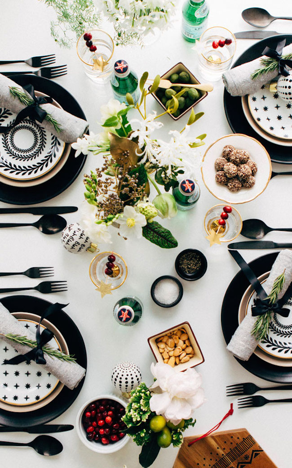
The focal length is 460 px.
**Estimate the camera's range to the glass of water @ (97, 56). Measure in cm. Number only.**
98.7

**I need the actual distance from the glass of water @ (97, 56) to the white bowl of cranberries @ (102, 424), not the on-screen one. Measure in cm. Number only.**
76.5

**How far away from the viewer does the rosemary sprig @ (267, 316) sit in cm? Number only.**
91.9

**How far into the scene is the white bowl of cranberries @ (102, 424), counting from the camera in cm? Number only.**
91.5

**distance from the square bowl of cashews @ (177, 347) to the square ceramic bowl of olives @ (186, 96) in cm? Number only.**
51.4

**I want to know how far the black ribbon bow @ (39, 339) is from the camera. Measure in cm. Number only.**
92.9

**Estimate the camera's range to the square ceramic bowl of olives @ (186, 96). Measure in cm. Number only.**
94.4

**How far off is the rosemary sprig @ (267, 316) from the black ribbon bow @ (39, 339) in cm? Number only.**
46.2

